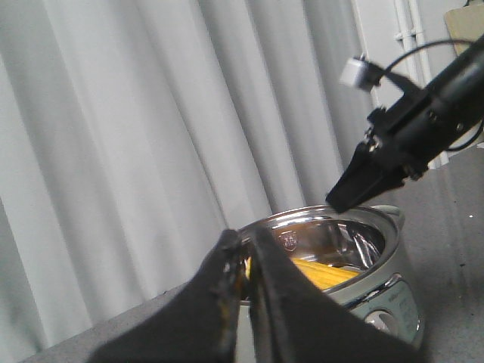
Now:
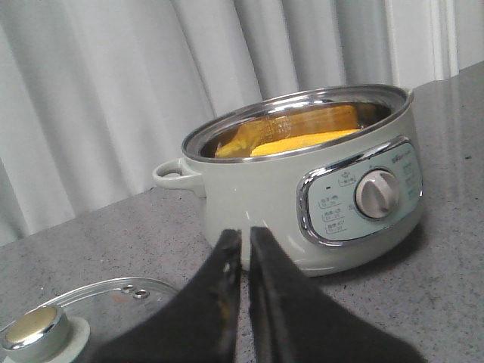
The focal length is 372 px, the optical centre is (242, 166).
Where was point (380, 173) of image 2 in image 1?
[378, 314]
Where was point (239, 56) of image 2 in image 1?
[244, 162]
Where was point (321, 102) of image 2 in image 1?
[321, 218]
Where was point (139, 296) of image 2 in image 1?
out of view
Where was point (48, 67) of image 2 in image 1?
[73, 187]
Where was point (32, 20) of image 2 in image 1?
[61, 146]
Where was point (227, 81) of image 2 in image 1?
[234, 185]
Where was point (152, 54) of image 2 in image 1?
[166, 169]
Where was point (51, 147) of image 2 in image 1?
[72, 259]
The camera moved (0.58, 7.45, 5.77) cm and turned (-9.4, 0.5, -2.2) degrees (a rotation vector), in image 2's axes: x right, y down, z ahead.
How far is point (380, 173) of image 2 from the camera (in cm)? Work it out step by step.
Same point in image 1: (378, 314)
Lens distortion: small
Corrected for the turn = (378, 314) rotated by (9.4, -0.5, 2.2) degrees = (363, 251)
Shift in y = 251 - 173 = 78 px
Pixels from centre = 251 - 166 = 85 px
Depth = (focal length × move down - pixels from centre × move ahead) / shift = (372 × 7.45 - 85 × 5.77) / 78 = (2771.4 - 490.45) / 78 = 2280.95 / 78 = 29.2 cm
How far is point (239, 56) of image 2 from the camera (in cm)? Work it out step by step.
Same point in image 1: (244, 162)
Lens distortion: small
Corrected for the turn = (244, 162) rotated by (9.4, -0.5, 2.2) degrees = (242, 100)
Shift in y = 100 - 56 = 44 px
Pixels from centre = 100 - 166 = -66 px
Depth = (focal length × move down - pixels from centre × move ahead) / shift = (372 × 7.45 - (-66) × 5.77) / 44 = (2771.4 - (-380.82)) / 44 = 3152.22 / 44 = 71.6 cm
